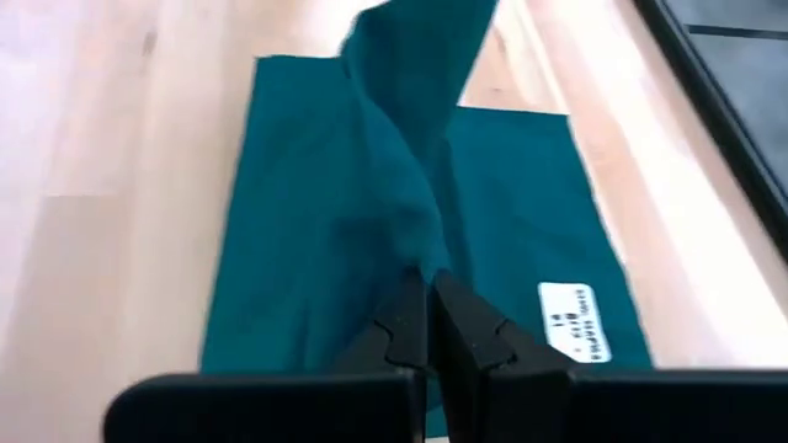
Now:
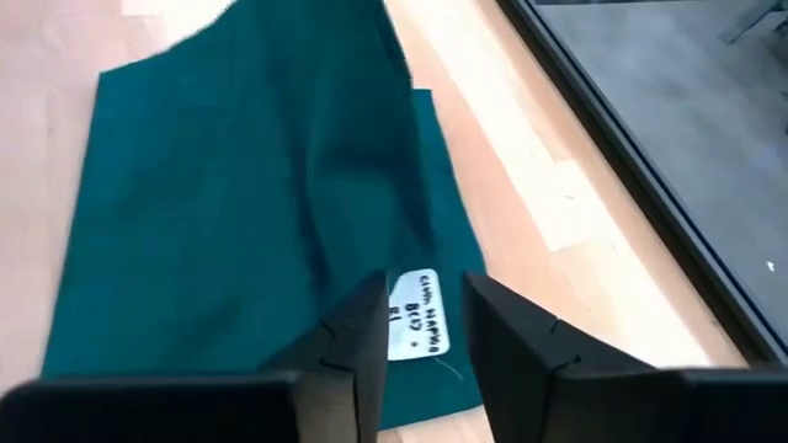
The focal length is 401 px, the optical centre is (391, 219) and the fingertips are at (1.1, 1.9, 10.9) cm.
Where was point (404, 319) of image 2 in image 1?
[565, 326]
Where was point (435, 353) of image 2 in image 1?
[598, 361]
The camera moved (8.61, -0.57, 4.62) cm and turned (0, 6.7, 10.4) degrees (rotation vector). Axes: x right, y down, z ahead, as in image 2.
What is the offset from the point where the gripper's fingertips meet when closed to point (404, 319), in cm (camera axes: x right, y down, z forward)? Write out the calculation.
Match in image 1: (565, 326)
Lens distortion: small
Corrected for the turn = (565, 326) rotated by (0, -6.7, -10.4) degrees = (527, 294)
Disparity in x = 527 - 404 = 123 px
Pixels from centre = 527 - 391 = 136 px
Depth = (focal length * move right - pixels from centre * move ahead) / disparity = (401 * 8.61 - 136 * 4.62) / 123 = (3452.61 - 628.32) / 123 = 2824.29 / 123 = 23.0 cm
Right of the camera = (x - centre x) * depth / focal length = (404 - 391) * 23.0 / 401 = 0.7 cm
Down from the camera = (y - centre y) * depth / focal length = (319 - 219) * 23.0 / 401 = 5.7 cm
Offset = (right, down, depth) - fingertips = (0.7, 5.7, 23.0) - (1.1, 1.9, 10.9) = (-0.4, 3.8, 12.1) cm
Is that point where the fingertips would close? no
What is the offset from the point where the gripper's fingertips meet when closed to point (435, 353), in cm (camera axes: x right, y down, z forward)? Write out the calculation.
Match in image 1: (598, 361)
Lens distortion: small
Corrected for the turn = (598, 361) rotated by (0, -6.7, -10.4) degrees = (562, 320)
Disparity in x = 562 - 435 = 127 px
Pixels from centre = 562 - 391 = 171 px
Depth = (focal length * move right - pixels from centre * move ahead) / disparity = (401 * 8.61 - 171 * 4.62) / 127 = (3452.61 - 790.02) / 127 = 2662.59 / 127 = 21.0 cm
Right of the camera = (x - centre x) * depth / focal length = (435 - 391) * 21.0 / 401 = 2.3 cm
Down from the camera = (y - centre y) * depth / focal length = (353 - 219) * 21.0 / 401 = 7.0 cm
Offset = (right, down, depth) - fingertips = (2.3, 7.0, 21.0) - (1.1, 1.9, 10.9) = (1.2, 5.1, 10.1) cm
Is that point where the fingertips would close? no
